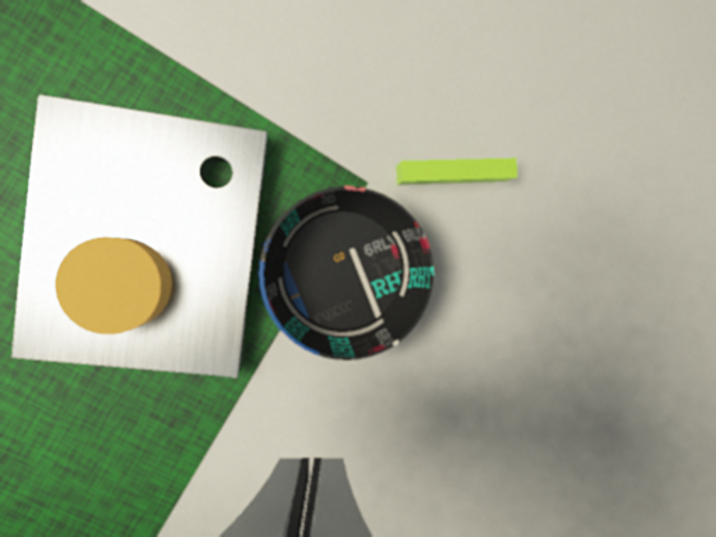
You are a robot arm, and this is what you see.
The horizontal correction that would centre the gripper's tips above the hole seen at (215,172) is 10.5 centimetres.
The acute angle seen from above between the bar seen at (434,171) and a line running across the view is 3°.
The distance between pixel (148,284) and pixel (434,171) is 15.0 centimetres.
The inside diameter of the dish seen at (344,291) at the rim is 7.8 centimetres.
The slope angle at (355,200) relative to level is 76°.
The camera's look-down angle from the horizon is 83°.
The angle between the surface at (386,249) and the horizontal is 1°.
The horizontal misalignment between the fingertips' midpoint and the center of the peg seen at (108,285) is 9.9 centimetres.
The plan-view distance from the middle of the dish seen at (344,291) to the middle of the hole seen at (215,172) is 8.1 centimetres.
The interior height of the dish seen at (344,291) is 3.1 centimetres.
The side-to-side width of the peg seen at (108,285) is 4.5 centimetres.
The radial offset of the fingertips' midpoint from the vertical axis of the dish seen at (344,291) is 4.8 centimetres.
